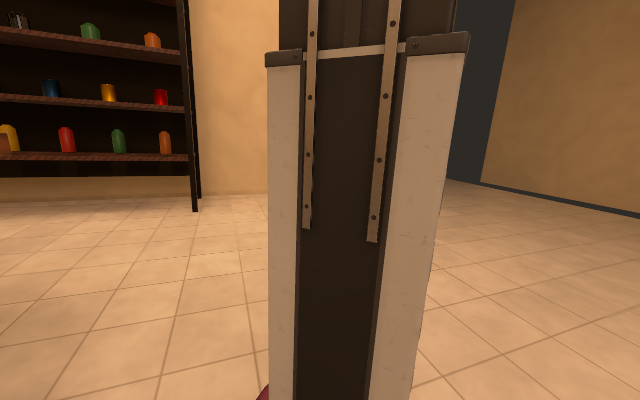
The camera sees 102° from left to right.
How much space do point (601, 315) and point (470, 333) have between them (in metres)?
0.746

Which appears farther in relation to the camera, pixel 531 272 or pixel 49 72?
pixel 49 72

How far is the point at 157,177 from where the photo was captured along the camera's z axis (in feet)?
9.771

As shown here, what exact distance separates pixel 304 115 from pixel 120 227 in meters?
2.418

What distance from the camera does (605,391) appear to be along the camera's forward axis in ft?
2.836

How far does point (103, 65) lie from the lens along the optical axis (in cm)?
235.2

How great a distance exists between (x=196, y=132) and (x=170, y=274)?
192.9cm

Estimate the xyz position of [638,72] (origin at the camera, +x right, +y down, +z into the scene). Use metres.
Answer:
(4.068, -1.628, 3.301)

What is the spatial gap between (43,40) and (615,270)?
443.6 centimetres

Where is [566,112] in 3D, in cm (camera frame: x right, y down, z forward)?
(381.9, -135.6, 400.4)

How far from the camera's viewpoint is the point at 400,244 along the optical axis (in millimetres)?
271

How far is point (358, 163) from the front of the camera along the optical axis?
27.2 centimetres

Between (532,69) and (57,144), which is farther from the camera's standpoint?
(532,69)

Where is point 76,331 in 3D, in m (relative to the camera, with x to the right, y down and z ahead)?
(-0.956, 0.516, 1.015)

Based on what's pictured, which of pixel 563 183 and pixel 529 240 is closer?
pixel 529 240

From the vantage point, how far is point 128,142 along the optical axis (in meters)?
2.556

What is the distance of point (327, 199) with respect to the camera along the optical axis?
0.969 ft

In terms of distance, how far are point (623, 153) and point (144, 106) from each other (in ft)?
18.693

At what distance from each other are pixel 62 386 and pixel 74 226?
175.0cm

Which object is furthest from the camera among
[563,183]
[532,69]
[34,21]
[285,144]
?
[532,69]

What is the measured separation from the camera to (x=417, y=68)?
0.761 feet

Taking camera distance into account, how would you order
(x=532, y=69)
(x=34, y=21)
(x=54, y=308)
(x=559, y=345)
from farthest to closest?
(x=532, y=69), (x=34, y=21), (x=54, y=308), (x=559, y=345)

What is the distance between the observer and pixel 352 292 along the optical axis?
1.005 ft
